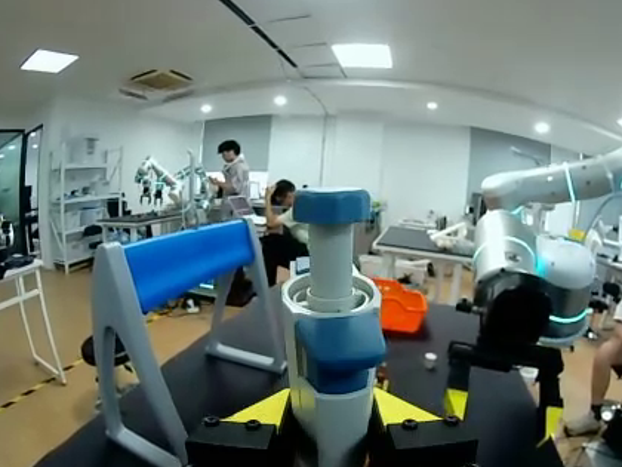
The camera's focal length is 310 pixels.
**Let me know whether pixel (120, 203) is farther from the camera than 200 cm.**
yes

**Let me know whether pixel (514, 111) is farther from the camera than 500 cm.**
no

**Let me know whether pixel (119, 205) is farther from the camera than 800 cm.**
no

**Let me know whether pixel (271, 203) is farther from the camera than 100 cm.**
yes

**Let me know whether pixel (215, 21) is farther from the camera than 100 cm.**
yes

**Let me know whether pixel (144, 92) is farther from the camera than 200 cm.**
yes

